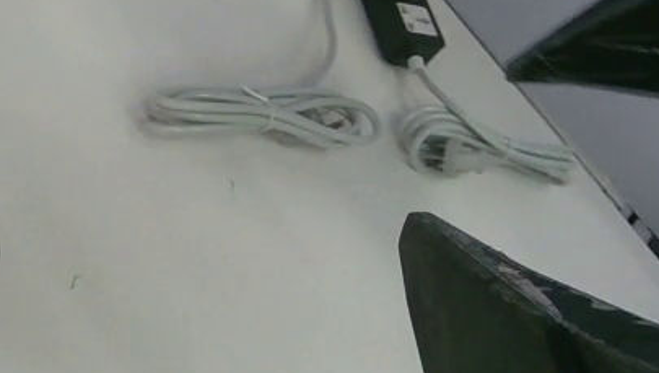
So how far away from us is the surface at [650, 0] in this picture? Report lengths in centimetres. 32.2 centimetres
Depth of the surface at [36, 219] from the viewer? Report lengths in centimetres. 40.8 centimetres
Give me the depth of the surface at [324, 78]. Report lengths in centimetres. 60.2 centimetres
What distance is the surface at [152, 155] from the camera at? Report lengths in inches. 18.6 inches
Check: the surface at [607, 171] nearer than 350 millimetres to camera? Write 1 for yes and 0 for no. 0
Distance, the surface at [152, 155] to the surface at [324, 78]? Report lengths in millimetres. 188 millimetres
